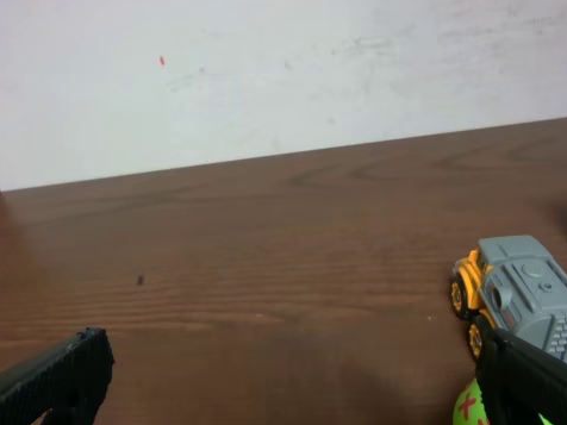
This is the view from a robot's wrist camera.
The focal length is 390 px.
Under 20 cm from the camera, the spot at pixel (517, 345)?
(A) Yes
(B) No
A
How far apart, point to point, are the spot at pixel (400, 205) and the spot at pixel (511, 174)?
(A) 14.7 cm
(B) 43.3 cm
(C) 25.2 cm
A
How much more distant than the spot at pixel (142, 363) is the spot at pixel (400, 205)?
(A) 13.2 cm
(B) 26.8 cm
A
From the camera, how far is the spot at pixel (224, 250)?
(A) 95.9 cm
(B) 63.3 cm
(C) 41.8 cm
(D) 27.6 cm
C
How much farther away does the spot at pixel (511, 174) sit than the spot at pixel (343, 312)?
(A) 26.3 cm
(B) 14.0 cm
B
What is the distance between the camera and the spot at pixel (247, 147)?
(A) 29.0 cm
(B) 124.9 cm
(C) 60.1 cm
C
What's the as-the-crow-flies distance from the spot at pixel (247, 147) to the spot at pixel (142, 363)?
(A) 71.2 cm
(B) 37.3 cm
B
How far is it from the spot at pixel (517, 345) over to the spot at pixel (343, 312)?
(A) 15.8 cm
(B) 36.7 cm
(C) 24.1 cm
C
